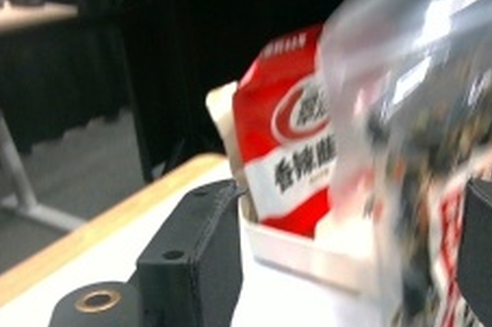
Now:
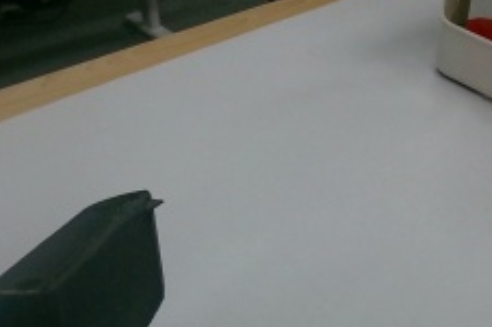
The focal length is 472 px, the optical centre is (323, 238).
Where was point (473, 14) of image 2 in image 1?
[262, 215]
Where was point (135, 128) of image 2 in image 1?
out of view
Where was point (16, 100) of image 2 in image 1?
out of view
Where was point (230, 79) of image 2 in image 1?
hidden
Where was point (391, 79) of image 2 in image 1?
hidden
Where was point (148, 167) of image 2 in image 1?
out of view
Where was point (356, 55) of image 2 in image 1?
hidden
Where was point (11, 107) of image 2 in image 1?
out of view
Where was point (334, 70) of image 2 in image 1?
hidden
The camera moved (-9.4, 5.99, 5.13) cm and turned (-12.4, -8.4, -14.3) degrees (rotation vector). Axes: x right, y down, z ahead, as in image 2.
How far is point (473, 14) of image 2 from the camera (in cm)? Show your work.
In image 1: (262, 215)
Lens distortion: small
Corrected for the turn = (262, 215) rotated by (12.4, 8.4, 14.3) degrees = (351, 105)
Shift in x = 351 - 473 = -122 px
Pixels from centre = 351 - 323 = 28 px
Depth = (focal length × move right - pixels from centre × move ahead) / shift = (472 × (-9.4) - 28 × 5.13) / (-122) = (-4436.8 - 143.64) / (-122) = -4580.44 / (-122) = 37.5 cm
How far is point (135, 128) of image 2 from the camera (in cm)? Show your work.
In image 1: out of view, so can't triangulate
Depth by eye ≈ 33.6 cm
